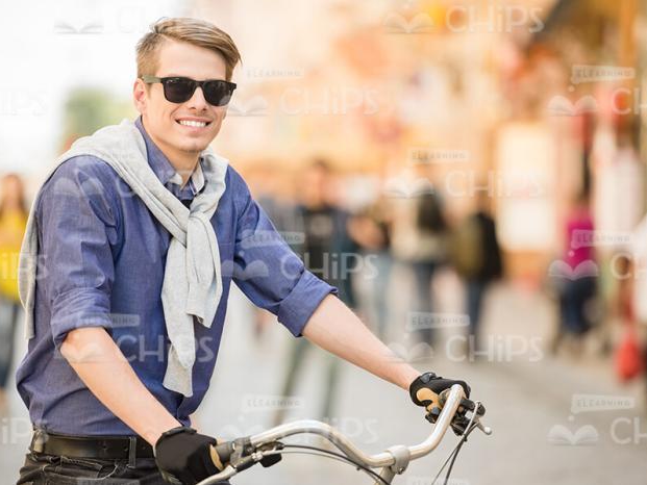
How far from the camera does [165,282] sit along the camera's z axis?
4378mm

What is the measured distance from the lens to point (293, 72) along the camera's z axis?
10969 millimetres

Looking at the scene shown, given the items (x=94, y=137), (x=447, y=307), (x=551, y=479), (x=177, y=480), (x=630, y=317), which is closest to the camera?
(x=177, y=480)

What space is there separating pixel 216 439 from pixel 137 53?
1.32 metres

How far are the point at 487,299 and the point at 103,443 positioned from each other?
17.0 meters

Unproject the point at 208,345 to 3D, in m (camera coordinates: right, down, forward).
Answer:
(-0.24, 0.21, 4.66)

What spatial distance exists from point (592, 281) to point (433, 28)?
5.85 metres

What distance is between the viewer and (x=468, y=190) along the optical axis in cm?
1685

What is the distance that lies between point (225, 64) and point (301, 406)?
928 cm

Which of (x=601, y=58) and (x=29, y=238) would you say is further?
(x=601, y=58)

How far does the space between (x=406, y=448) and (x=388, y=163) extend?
3270 cm

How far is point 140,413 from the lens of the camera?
397 cm

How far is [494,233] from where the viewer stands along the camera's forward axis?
21072 mm

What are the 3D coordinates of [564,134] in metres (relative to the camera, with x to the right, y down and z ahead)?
(3.41, -1.53, 31.98)

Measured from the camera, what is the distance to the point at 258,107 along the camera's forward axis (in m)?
11.0

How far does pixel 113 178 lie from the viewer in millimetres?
4313

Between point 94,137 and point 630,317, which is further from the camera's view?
point 630,317

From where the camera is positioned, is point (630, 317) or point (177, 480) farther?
point (630, 317)

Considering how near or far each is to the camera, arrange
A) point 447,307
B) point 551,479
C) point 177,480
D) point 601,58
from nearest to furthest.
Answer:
1. point 177,480
2. point 551,479
3. point 601,58
4. point 447,307

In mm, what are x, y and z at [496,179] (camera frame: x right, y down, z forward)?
(1358, -495, 17728)

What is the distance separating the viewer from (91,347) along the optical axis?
4.04m

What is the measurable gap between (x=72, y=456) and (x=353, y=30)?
2176 centimetres

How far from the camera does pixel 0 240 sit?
13651mm
